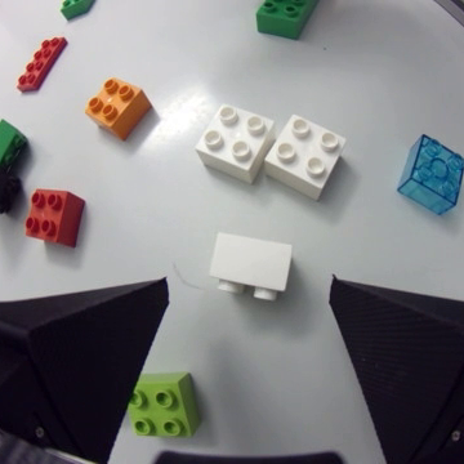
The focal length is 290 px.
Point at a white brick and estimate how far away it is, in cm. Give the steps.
Position in the image: (250, 263)
Edges: (211, 259), (288, 274)
Size in the image = √((288 − 211)² + (274 − 259)²) = 78 px
Physical size ≈ 3.2 cm
Distance from the camera = focal length × physical size / size in the image = 290 × 3.2 / 78 = 11.9 cm
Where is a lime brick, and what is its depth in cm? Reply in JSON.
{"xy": [164, 406], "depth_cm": 11.0}
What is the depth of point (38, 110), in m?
0.20
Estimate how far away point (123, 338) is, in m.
0.07
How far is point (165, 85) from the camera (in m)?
0.18
